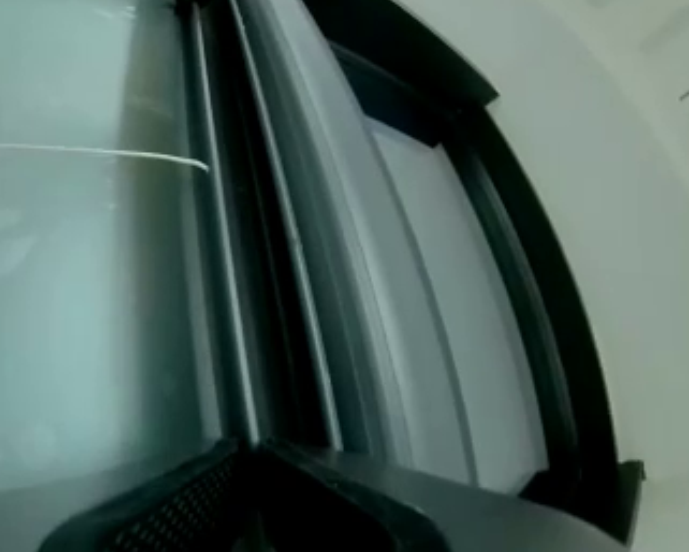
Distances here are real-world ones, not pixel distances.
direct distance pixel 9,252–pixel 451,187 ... 75.1 centimeters
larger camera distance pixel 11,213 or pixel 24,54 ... pixel 24,54
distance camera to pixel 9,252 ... 10.9 centimeters
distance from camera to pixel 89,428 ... 11.1 centimeters
